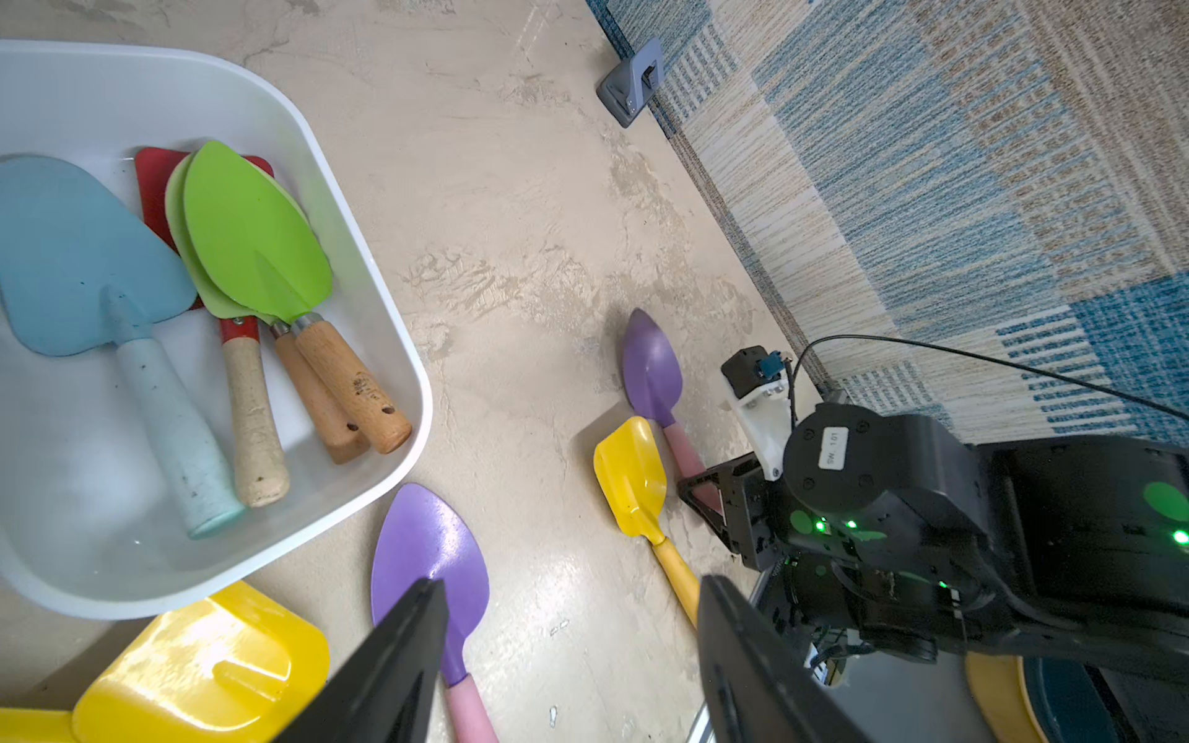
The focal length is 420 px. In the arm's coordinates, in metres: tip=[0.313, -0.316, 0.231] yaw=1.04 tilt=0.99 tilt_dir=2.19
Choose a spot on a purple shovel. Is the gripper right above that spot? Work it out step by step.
Purple shovel: pixel (650, 360)
Where the gripper would land: (402, 567)
Error right in the image ≈ 0.206 m
Error up in the image ≈ 0.171 m
Image right, in the arm's axes = (cos(yaw), sin(yaw)) = (cos(1.04), sin(1.04)) = (0.506, 0.862)
Image up, in the arm's axes = (-sin(yaw), cos(yaw)) = (-0.862, 0.506)
Move = error right × image right + error up × image up = 0.206 × (0.506, 0.862) + 0.171 × (-0.862, 0.506) = (-0.043, 0.264) m
Goal = tip + move = (0.313, -0.316) + (-0.043, 0.264) = (0.270, -0.052) m
Distance to move = √((-0.043)² + 0.264²) = 0.267 m
Lined up (within 0.02 m)? 0.267 ≥ 0.02, so no
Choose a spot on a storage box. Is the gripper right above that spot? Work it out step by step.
Storage box: pixel (101, 555)
Where the gripper would land: (402, 567)
Error right in the image ≈ -0.135 m
Error up in the image ≈ 0.007 m
Image right, in the arm's axes = (cos(yaw), sin(yaw)) = (cos(1.04), sin(1.04)) = (0.506, 0.862)
Image up, in the arm's axes = (-sin(yaw), cos(yaw)) = (-0.862, 0.506)
Move = error right × image right + error up × image up = -0.135 × (0.506, 0.862) + 0.007 × (-0.862, 0.506) = (-0.074, -0.113) m
Goal = tip + move = (0.313, -0.316) + (-0.074, -0.113) = (0.239, -0.429) m
Distance to move = √((-0.074)² + (-0.113)²) = 0.135 m
Lined up (within 0.02 m)? 0.135 ≥ 0.02, so no
